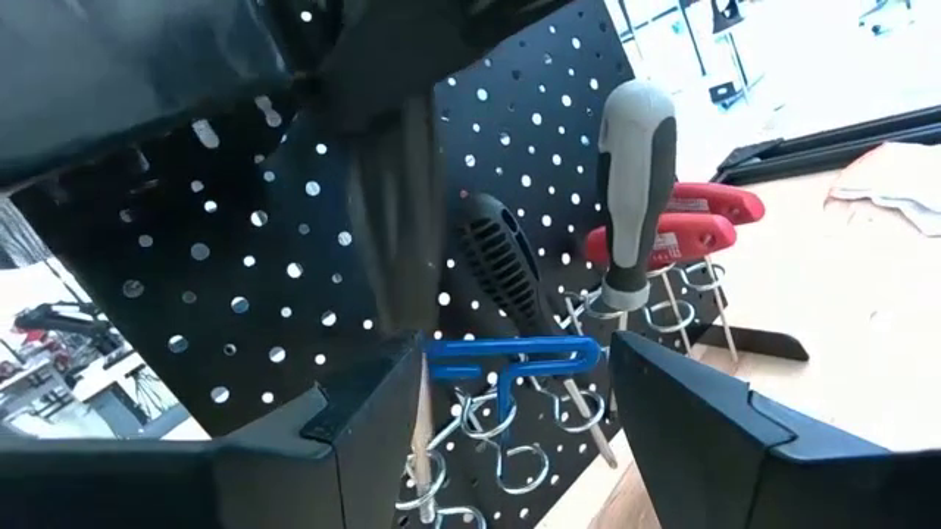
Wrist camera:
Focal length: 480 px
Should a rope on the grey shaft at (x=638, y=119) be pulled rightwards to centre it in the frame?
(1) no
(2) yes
1
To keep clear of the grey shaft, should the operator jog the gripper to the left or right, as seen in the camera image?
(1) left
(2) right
1
